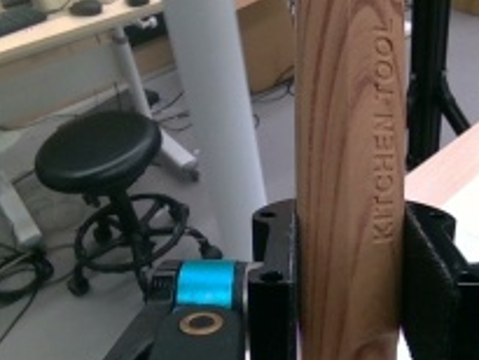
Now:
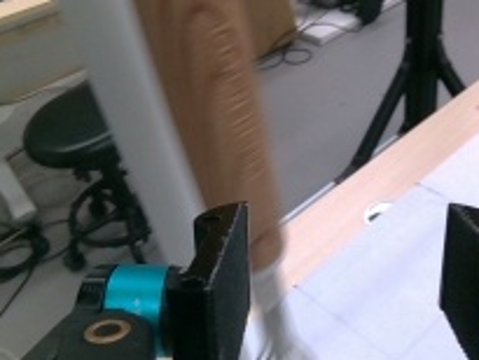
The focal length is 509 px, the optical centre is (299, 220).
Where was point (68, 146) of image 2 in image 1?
[82, 170]
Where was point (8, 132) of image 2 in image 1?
[15, 156]
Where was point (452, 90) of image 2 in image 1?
[455, 125]
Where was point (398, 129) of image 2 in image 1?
[405, 164]
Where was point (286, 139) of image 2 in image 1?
[290, 169]
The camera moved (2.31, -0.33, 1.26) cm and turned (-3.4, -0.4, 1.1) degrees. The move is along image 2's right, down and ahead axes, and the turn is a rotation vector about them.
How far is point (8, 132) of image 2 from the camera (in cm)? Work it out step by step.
Match in image 1: (15, 156)
Lens distortion: small
With the camera's turn undone = (15, 156) rotated by (3.4, 0.4, -1.1) degrees = (16, 131)
Parallax in x = 16 - 8 = 8 px, too small to triangulate
Depth by eye ≈ 208.0 cm
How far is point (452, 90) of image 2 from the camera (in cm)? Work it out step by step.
Match in image 1: (455, 125)
Lens distortion: small
With the camera's turn undone = (455, 125) rotated by (3.4, 0.4, -1.1) degrees = (459, 90)
Parallax in x = 459 - 452 = 7 px, too small to triangulate
Depth by eye ≈ 153.3 cm
